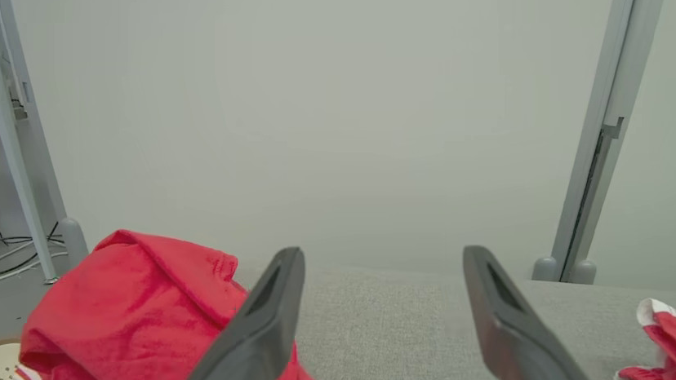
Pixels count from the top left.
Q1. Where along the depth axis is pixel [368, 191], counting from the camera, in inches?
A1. 29.1 inches

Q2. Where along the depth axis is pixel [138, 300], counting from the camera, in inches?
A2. 10.5 inches

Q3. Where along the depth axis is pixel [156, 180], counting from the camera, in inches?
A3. 32.3 inches

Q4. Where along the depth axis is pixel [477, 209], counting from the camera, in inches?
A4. 27.9 inches

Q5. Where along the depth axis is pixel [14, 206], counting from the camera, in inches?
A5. 62.6 inches

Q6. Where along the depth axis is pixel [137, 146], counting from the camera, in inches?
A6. 31.6 inches

